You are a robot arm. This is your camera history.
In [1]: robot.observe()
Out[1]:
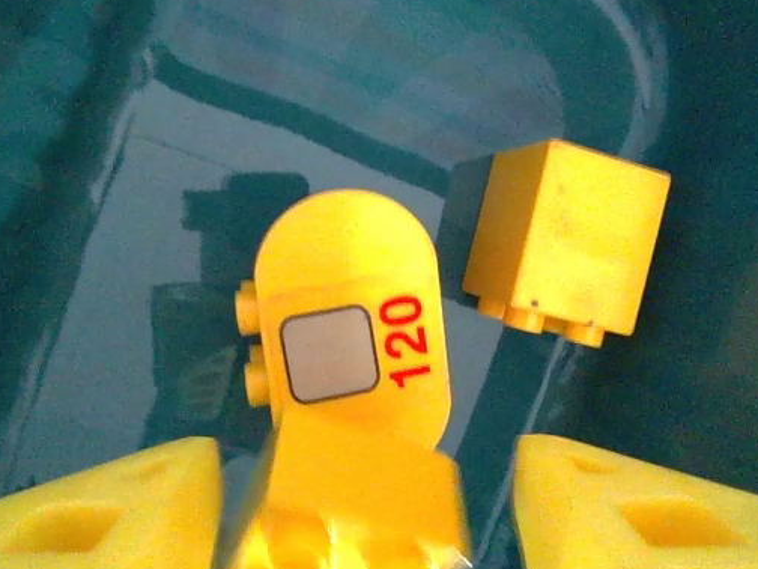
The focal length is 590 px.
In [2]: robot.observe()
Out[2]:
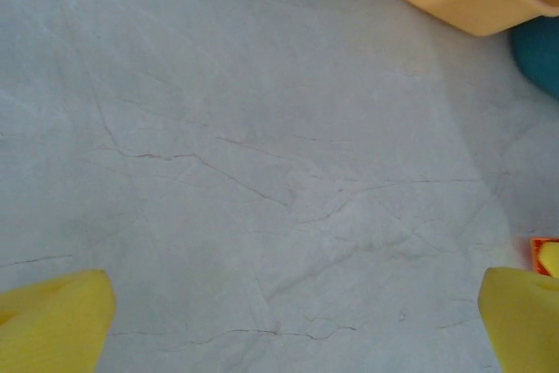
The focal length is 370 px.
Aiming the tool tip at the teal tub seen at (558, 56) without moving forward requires 8.9 inches right and 0.4 inches up.
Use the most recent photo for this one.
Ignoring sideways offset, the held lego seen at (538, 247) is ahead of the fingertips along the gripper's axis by 6.4 inches.
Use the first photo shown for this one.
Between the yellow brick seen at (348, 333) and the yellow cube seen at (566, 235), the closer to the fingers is the yellow brick.
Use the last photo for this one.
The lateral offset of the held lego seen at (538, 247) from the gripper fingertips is 7.8 inches right.
